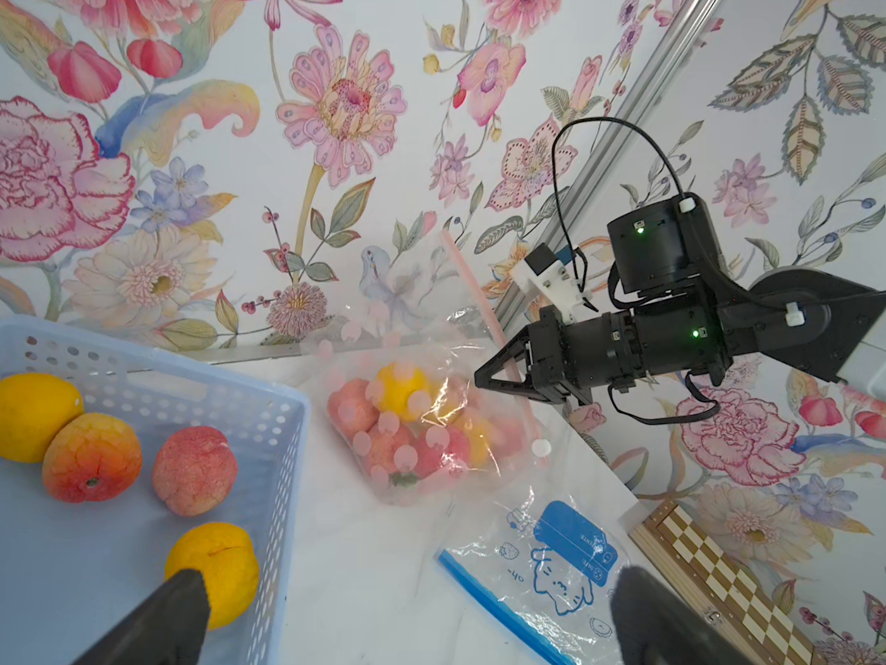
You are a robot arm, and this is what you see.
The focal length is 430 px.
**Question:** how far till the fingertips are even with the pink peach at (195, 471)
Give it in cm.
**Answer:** 20.3 cm

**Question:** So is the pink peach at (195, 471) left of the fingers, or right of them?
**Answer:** Left

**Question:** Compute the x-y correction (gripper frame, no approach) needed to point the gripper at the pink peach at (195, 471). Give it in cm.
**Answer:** Left: 17.4 cm and down: 14.7 cm

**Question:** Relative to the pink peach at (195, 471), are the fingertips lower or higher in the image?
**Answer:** Lower

